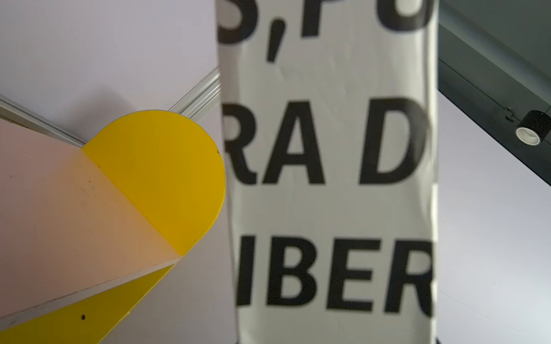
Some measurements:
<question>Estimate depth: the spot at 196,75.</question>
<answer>approximately 669 mm</answer>
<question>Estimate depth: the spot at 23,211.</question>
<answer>approximately 288 mm</answer>
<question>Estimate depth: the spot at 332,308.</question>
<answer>approximately 66 mm</answer>
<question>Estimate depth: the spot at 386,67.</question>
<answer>approximately 59 mm</answer>
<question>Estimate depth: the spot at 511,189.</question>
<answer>approximately 574 mm</answer>
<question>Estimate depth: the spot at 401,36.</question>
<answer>approximately 58 mm</answer>
